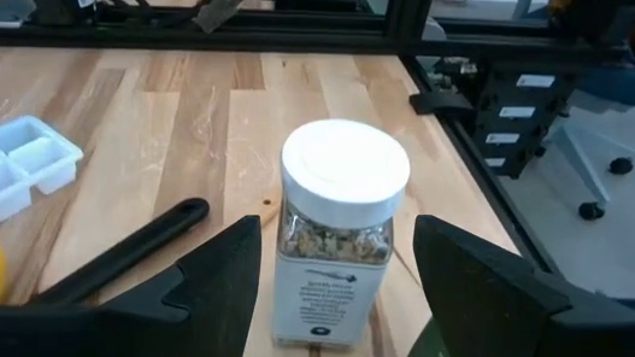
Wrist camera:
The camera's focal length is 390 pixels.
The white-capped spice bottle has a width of 41 millimeters.
